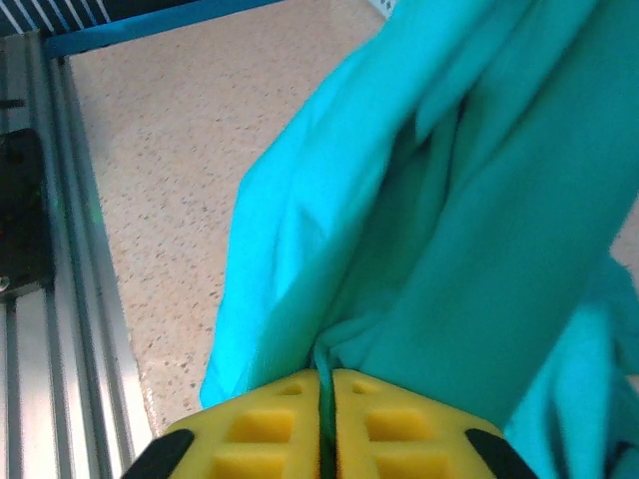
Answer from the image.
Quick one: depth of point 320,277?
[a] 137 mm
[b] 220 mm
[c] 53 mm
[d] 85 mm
[d] 85 mm
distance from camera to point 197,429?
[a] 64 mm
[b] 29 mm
[a] 64 mm
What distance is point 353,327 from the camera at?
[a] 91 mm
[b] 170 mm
[a] 91 mm
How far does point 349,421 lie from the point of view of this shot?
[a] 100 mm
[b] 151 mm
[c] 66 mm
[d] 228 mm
[c] 66 mm
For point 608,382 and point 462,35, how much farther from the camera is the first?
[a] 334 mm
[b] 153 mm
[b] 153 mm
